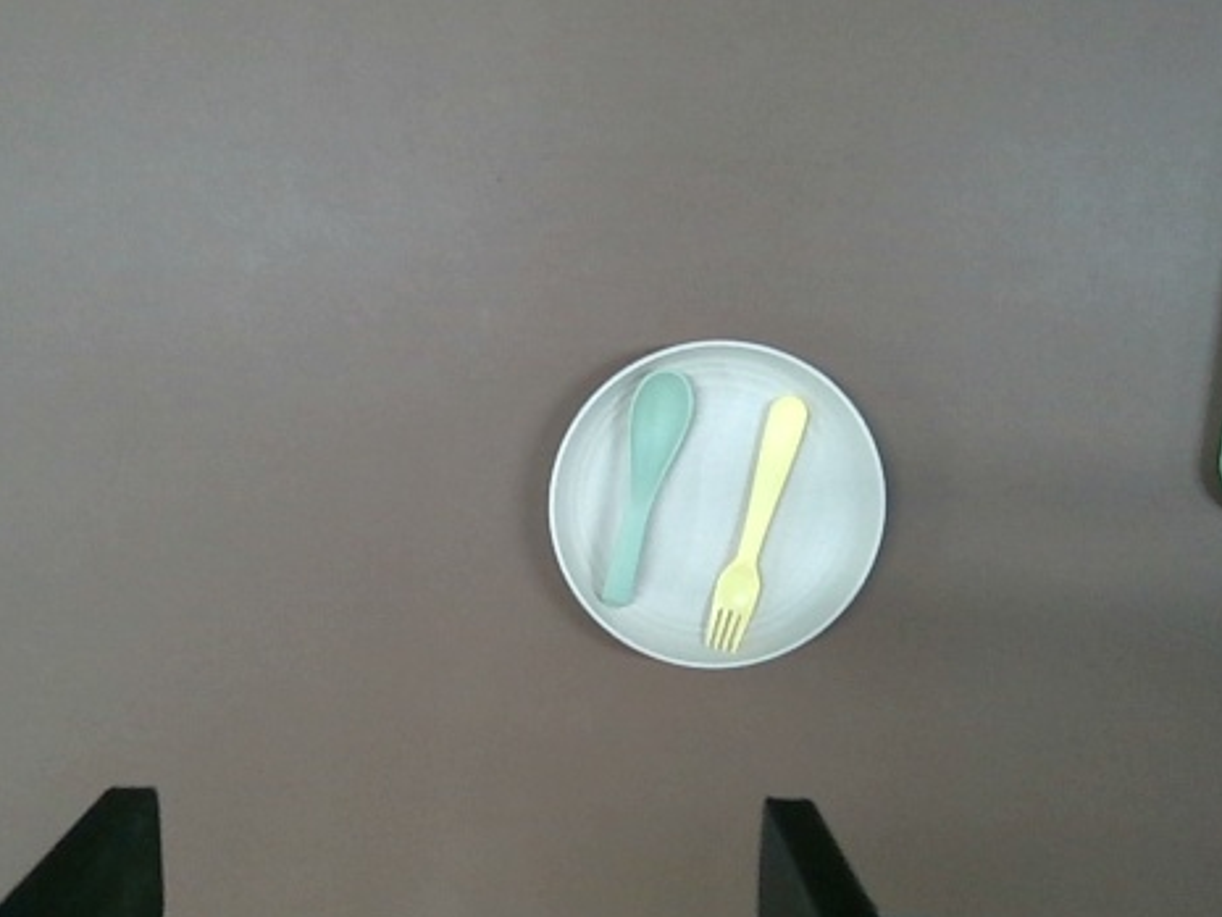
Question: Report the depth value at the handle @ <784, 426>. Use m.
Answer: 0.612

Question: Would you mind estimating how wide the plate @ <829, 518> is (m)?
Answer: 0.203

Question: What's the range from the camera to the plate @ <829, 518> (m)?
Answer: 0.624

